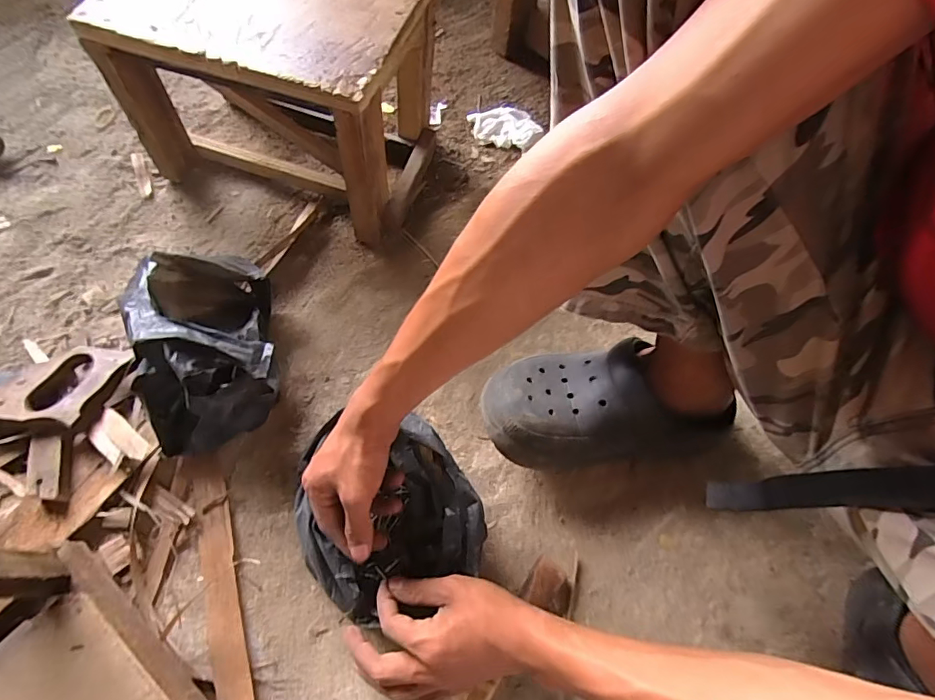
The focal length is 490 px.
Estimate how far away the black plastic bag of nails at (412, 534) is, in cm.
46.6
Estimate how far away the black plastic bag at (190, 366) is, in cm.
49.4
